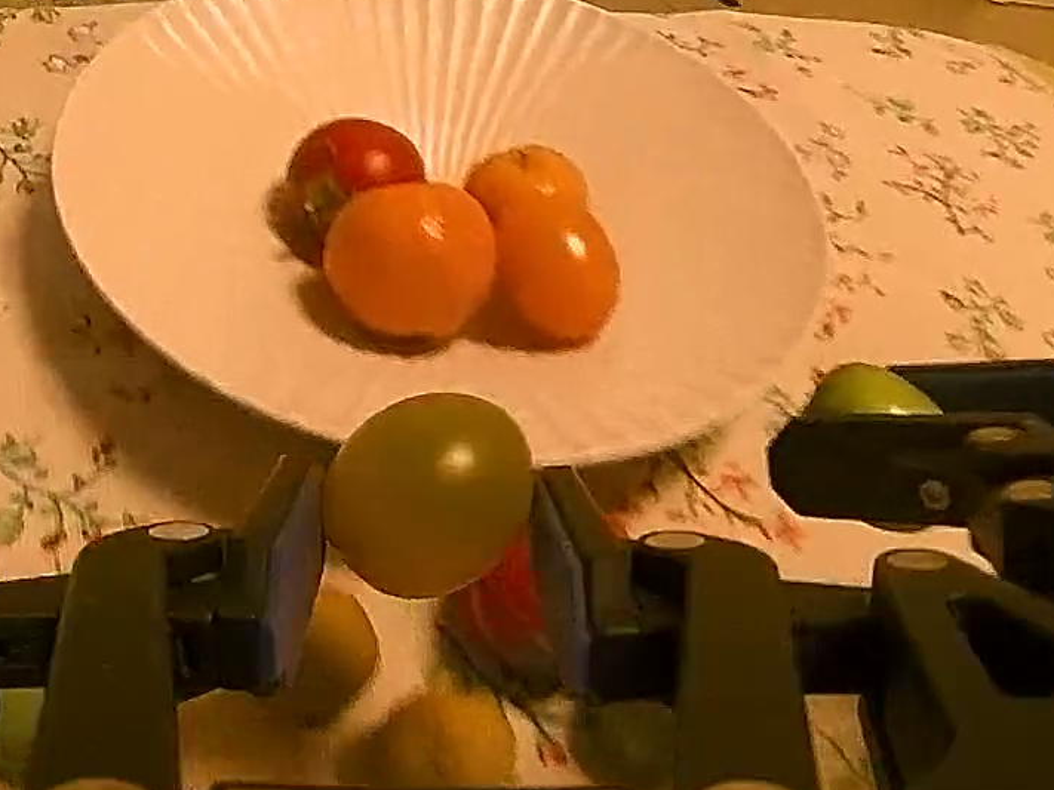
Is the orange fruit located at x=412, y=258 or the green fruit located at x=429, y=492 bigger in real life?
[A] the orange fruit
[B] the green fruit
A
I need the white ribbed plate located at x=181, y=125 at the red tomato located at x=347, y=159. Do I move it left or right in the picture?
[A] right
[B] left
A
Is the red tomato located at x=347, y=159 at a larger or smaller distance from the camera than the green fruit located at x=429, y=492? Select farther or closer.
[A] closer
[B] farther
B
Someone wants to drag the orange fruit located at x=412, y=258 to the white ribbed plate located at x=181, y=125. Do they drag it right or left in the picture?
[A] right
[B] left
B
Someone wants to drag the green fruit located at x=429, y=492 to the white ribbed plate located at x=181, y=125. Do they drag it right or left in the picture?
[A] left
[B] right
A
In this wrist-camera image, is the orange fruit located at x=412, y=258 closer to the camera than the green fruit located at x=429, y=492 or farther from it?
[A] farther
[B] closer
A
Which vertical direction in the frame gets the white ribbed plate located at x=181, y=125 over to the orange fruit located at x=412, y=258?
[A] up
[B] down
B
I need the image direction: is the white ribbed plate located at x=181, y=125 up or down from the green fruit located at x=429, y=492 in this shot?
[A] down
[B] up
B
